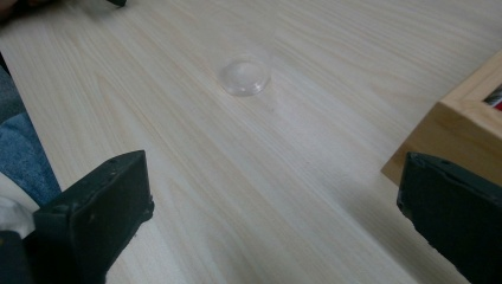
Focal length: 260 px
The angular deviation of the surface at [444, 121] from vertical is 1°.
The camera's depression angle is 58°.
